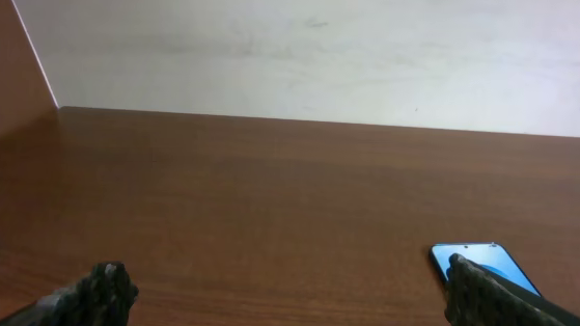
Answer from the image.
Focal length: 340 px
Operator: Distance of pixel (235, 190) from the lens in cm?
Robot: 43.1
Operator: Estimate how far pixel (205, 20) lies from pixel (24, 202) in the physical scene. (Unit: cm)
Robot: 37.1
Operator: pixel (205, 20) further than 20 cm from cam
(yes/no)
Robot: yes
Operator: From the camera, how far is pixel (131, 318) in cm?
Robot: 27.4
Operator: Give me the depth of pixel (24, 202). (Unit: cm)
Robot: 40.4
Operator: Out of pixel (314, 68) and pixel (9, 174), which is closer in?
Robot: pixel (9, 174)
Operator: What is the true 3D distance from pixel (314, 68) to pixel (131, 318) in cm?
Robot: 45.0
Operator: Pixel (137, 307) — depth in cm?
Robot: 28.2
